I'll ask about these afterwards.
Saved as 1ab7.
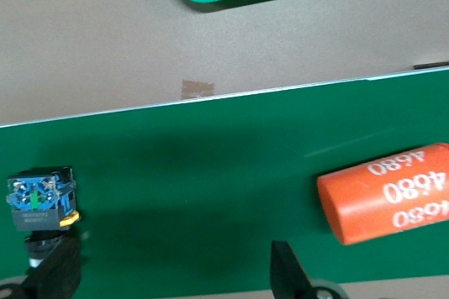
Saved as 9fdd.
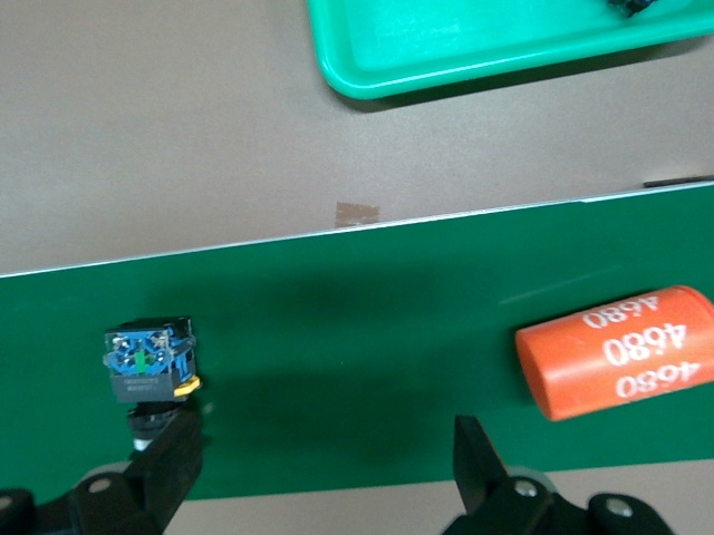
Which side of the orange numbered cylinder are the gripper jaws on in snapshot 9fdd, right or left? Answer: left
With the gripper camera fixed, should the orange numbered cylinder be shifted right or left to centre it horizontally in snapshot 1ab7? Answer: left
